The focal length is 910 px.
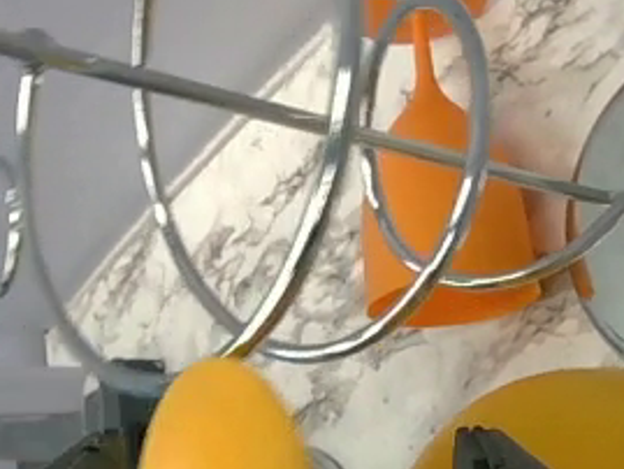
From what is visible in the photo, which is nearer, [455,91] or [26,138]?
[26,138]

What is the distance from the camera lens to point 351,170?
0.583 m

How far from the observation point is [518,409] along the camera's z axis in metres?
0.244

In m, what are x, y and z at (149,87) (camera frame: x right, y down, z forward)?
(-0.041, -0.037, 0.237)

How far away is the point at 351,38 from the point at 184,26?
0.480 m

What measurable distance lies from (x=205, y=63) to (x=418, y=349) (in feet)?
0.942

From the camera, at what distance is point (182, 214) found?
786mm

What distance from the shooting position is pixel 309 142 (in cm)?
63.2

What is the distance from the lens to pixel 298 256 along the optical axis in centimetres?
18.8

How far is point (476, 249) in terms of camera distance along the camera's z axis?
403mm

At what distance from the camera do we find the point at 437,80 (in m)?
0.471

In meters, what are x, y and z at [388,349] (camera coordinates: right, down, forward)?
(0.045, 0.068, 0.532)

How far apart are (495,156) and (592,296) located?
0.373ft

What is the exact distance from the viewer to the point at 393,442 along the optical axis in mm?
515

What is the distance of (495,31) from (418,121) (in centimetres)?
7.9

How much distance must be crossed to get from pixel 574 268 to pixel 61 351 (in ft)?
2.391

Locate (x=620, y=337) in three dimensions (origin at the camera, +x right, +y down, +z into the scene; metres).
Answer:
(0.129, 0.043, 0.376)

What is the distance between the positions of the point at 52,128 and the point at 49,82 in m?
0.064

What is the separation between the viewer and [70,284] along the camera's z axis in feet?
3.238
